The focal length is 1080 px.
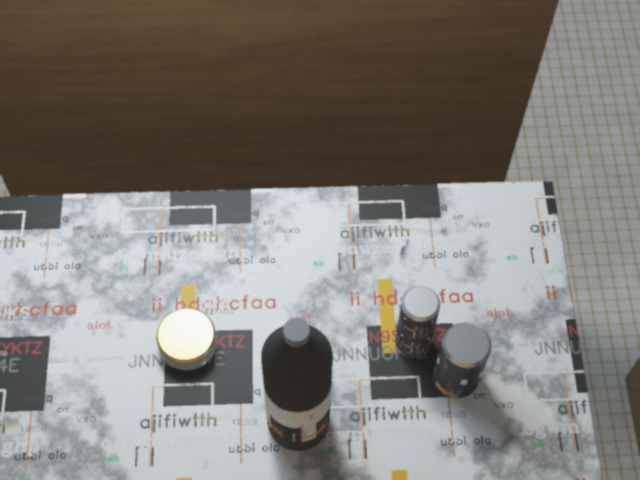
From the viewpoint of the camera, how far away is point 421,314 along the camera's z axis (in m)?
1.447

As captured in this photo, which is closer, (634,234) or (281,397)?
(281,397)

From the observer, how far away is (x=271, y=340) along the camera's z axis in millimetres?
1296

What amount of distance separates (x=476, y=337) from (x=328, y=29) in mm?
573

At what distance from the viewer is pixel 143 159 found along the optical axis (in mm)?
2021

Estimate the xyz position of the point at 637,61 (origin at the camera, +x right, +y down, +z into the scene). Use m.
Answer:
(0.870, -0.489, 2.959)

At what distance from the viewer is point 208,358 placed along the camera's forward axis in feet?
5.067

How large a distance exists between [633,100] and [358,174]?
1.134 meters

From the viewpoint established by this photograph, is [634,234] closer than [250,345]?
No

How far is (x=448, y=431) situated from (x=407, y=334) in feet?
0.489

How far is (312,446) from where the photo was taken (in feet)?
4.885

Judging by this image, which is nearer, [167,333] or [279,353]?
[279,353]

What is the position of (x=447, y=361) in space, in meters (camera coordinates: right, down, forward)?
(0.170, 0.162, 1.442)

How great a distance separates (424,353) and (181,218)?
16.93 inches

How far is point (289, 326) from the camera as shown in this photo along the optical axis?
1.243m

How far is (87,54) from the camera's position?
1.747m

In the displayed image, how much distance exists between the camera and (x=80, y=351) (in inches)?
61.46

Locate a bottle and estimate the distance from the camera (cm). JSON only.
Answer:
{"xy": [297, 384], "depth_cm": 128.4}
